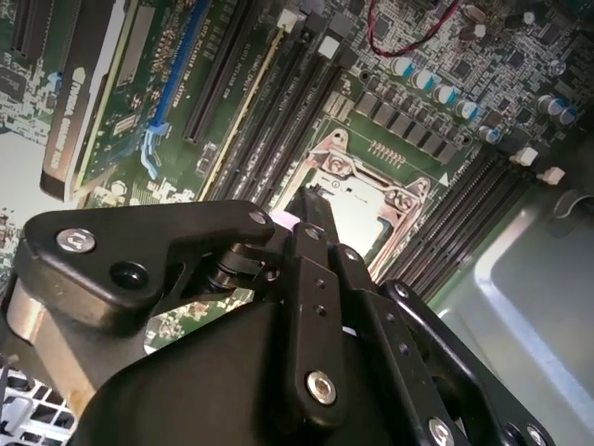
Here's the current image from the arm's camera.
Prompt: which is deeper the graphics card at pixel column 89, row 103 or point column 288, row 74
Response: point column 288, row 74

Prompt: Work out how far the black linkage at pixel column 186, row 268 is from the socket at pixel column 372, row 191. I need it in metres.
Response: ~0.134 metres

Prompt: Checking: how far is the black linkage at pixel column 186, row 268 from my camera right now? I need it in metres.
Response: ~0.093 metres

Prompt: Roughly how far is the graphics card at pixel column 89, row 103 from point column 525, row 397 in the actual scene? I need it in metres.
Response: ~0.217 metres

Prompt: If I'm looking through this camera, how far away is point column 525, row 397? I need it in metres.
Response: ~0.170 metres

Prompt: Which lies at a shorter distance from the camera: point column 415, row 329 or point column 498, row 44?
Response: point column 415, row 329

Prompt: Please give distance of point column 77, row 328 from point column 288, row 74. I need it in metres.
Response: ~0.150 metres

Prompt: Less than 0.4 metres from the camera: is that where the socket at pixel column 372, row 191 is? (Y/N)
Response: Y

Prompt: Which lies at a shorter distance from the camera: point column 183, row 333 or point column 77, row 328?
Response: point column 77, row 328

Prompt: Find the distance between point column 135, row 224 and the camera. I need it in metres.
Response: ~0.079 metres

